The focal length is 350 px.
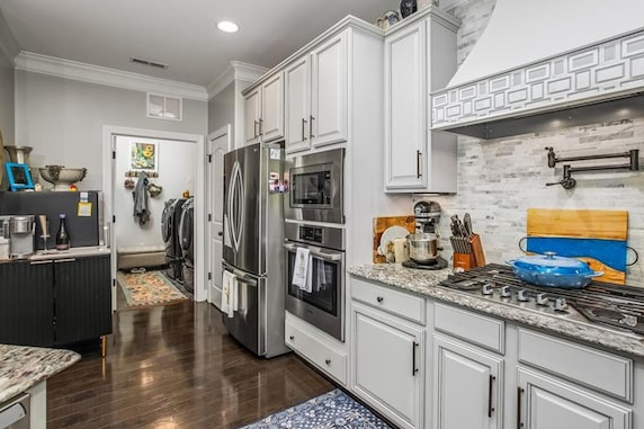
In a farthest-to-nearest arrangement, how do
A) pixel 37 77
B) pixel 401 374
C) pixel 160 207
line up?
pixel 160 207 → pixel 37 77 → pixel 401 374

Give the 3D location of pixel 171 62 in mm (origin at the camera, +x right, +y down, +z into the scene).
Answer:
(-1614, -1635, 3694)

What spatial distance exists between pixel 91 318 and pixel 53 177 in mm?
1513

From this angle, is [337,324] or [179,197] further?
[179,197]

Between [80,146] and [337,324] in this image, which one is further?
[80,146]

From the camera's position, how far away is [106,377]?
2.65 metres

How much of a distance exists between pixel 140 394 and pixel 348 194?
6.47ft

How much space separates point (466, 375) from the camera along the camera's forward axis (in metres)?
1.60

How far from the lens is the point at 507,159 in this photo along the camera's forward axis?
81.7 inches

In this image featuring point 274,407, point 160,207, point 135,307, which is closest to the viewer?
point 274,407

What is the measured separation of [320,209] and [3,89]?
10.2ft

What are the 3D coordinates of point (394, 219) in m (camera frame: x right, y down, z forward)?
(0.52, 0.03, 2.48)

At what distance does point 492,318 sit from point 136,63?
410cm

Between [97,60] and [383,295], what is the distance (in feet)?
12.5

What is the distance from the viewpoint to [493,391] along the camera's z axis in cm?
150

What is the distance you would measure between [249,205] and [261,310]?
0.88 metres

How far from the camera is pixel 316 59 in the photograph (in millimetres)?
2578

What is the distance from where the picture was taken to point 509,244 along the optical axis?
2.09 meters

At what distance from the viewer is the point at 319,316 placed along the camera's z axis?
254cm

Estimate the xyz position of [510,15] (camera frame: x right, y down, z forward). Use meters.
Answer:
(0.95, -1.00, 1.71)

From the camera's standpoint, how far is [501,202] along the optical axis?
211cm

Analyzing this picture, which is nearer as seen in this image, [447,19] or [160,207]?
[447,19]

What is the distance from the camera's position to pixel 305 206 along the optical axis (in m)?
2.62
